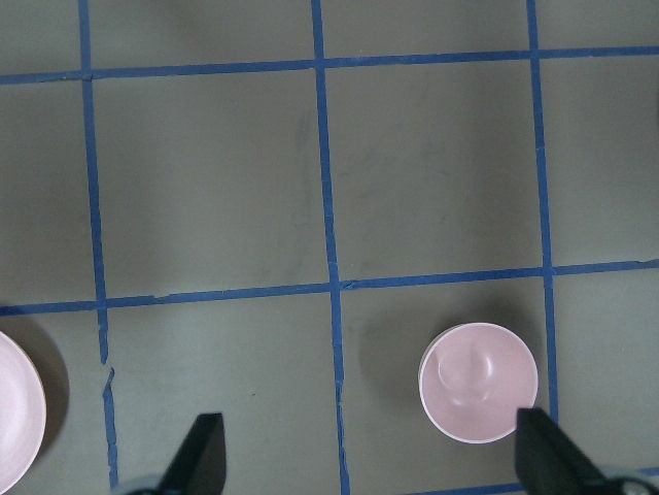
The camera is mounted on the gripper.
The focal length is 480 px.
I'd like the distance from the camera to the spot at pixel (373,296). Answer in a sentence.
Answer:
The camera is separated from the spot at pixel (373,296) by 51.5 centimeters.
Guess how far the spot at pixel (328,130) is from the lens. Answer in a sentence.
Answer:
The distance between the camera and the spot at pixel (328,130) comes out to 50.7 centimeters.
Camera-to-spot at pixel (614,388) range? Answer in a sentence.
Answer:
The photo places the spot at pixel (614,388) at a depth of 53.4 centimeters.
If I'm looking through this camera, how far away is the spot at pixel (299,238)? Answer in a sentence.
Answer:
The distance between the camera and the spot at pixel (299,238) comes out to 50.8 centimeters.
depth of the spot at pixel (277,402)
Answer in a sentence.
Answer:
The photo places the spot at pixel (277,402) at a depth of 50.9 centimeters.
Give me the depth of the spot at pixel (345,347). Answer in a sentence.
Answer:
The photo places the spot at pixel (345,347) at a depth of 51.4 centimeters.
